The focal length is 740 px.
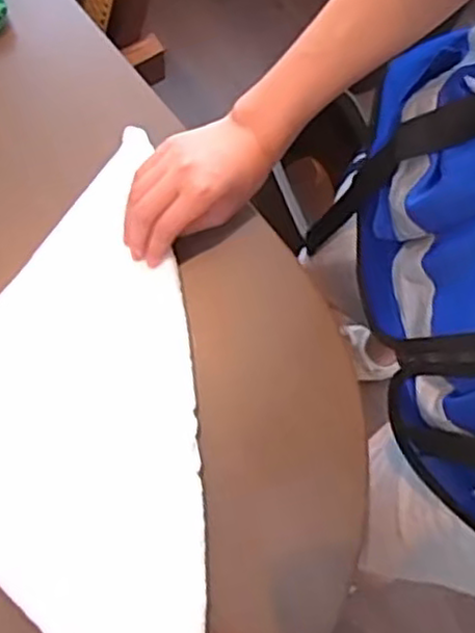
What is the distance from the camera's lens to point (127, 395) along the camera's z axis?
21.73 inches

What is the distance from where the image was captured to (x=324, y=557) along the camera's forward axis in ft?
1.784

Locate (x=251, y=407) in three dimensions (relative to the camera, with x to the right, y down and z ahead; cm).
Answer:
(0.9, 6.4, 57.7)

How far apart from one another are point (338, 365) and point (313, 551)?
0.130 m

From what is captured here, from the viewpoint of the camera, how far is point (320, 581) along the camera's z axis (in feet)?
1.762

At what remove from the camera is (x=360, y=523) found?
21.73 inches

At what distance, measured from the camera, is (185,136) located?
53.1 centimetres

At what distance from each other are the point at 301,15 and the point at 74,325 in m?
1.305

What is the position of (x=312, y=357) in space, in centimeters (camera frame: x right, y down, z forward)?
(5.6, 2.7, 58.7)

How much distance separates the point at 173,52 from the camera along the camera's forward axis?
1.602m

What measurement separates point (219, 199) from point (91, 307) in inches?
5.17

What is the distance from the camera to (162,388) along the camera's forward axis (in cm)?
54.9

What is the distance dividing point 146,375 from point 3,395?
0.103 metres

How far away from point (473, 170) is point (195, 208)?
0.193 meters

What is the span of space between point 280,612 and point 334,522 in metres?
0.067

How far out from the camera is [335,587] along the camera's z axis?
21.12 inches

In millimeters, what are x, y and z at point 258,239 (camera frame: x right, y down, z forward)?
(16, -62, 582)

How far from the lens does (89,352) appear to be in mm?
557
